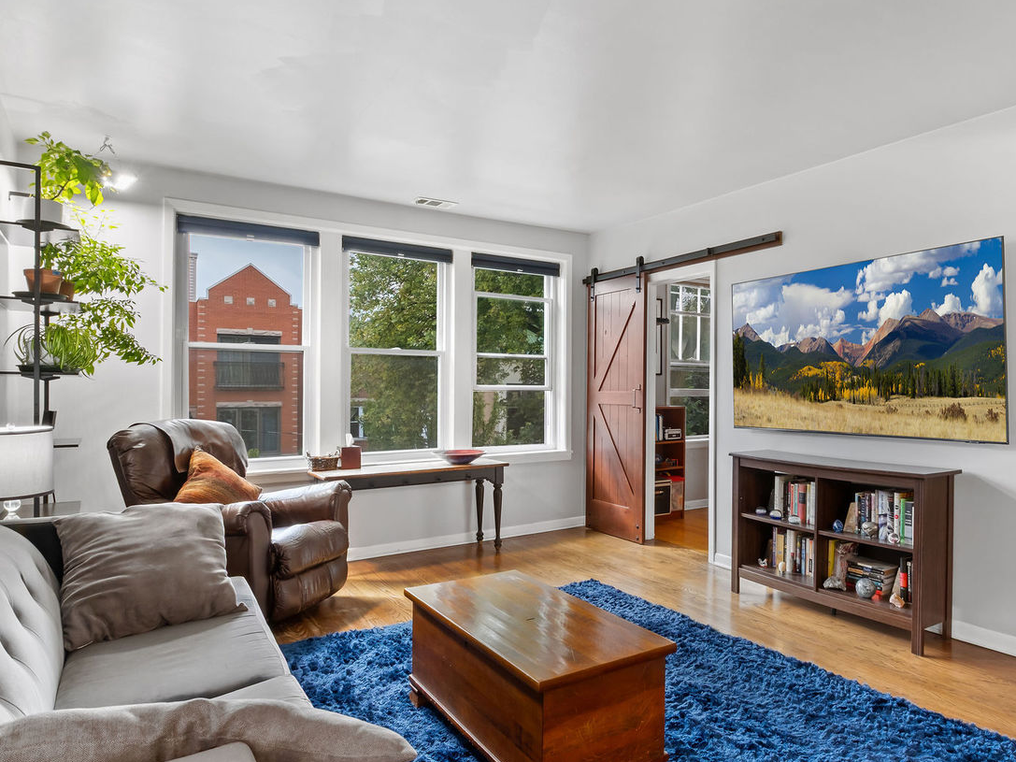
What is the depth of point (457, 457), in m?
4.930
